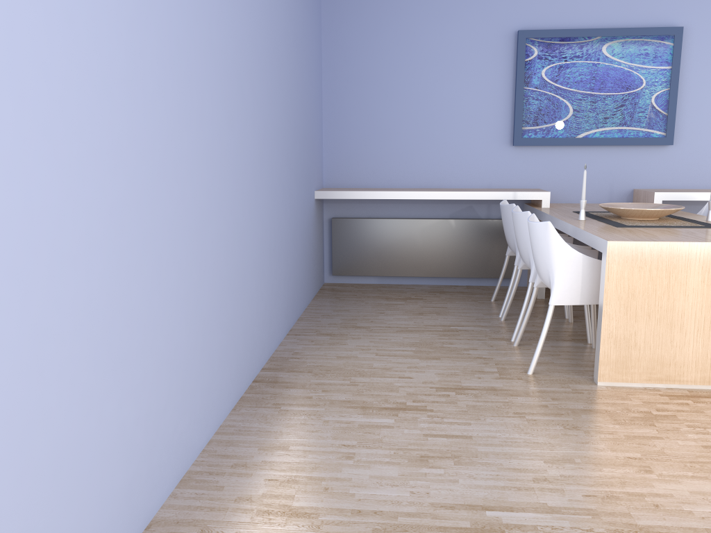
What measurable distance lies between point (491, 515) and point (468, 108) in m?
3.82

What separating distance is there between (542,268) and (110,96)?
2331mm

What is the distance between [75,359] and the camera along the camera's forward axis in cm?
147

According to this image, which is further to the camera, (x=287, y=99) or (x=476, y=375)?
(x=287, y=99)

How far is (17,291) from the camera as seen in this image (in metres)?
1.25

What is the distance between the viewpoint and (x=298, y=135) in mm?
4201

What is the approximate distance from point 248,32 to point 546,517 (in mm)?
2407

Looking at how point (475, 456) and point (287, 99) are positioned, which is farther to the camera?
point (287, 99)

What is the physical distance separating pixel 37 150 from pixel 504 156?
4.33 meters

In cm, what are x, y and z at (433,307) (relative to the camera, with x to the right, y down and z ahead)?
(58, 30, 460)

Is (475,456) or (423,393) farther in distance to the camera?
(423,393)

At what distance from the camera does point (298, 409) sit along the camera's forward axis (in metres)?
2.75

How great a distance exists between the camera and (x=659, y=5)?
482cm

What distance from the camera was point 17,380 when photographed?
1.26 metres

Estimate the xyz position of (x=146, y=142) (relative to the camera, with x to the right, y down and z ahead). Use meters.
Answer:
(-0.63, -0.37, 1.84)

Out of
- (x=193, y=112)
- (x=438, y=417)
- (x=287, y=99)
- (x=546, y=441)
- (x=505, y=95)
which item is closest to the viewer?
(x=193, y=112)

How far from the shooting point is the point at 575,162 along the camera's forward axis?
509cm

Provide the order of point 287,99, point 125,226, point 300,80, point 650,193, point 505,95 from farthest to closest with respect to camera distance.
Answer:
point 505,95 → point 650,193 → point 300,80 → point 287,99 → point 125,226

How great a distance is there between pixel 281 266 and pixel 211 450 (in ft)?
5.00

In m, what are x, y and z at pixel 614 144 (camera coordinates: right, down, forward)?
(2.09, -0.98, 4.97)

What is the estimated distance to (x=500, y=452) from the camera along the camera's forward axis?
2.35 m

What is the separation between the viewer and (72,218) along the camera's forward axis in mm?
1454

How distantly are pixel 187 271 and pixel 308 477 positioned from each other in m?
0.85
